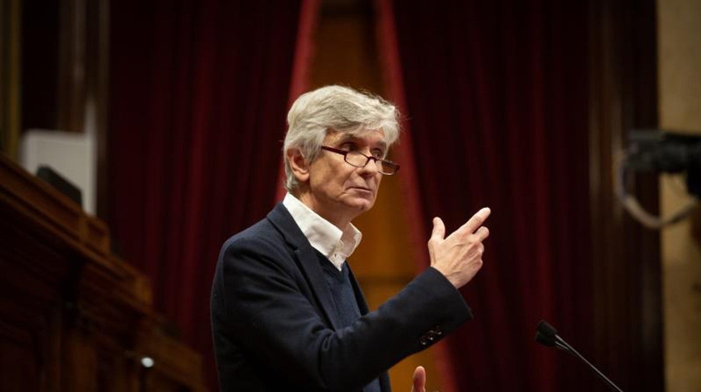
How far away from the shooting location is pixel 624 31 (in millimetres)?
11461

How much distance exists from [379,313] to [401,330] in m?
0.05

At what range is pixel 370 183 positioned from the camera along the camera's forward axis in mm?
4367

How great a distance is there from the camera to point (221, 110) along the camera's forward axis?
11766mm

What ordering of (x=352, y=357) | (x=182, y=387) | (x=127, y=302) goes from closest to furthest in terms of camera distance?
(x=352, y=357)
(x=127, y=302)
(x=182, y=387)

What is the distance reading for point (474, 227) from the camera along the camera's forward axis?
4.03 meters

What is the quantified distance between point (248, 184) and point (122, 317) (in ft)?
14.8

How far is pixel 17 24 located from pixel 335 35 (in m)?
2.04

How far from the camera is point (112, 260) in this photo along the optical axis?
6871 millimetres

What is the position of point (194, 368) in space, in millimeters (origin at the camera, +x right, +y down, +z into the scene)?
(-693, 762, 9453)

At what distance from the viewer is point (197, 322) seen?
11.4m

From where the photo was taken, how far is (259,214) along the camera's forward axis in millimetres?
11516

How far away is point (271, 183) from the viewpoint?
11.6 metres

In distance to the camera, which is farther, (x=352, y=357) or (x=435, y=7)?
(x=435, y=7)

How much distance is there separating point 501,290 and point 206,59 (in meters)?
2.10

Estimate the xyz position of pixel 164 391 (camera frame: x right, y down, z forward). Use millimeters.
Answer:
(-713, 749, 8172)

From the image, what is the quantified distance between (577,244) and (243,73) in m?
2.08

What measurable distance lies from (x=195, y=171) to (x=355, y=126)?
291 inches

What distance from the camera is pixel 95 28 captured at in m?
11.9

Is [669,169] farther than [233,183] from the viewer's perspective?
No

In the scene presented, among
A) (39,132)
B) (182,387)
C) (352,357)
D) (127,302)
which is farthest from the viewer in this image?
(39,132)

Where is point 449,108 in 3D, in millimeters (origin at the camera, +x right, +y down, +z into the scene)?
(540, -478, 11687)

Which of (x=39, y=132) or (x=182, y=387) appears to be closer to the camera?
(x=182, y=387)
